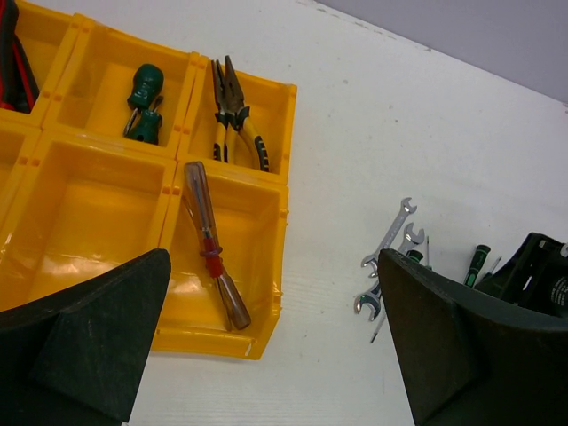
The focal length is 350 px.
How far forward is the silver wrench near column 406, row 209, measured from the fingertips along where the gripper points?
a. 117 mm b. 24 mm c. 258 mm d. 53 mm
c. 258 mm
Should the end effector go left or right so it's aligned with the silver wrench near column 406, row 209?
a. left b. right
b. right
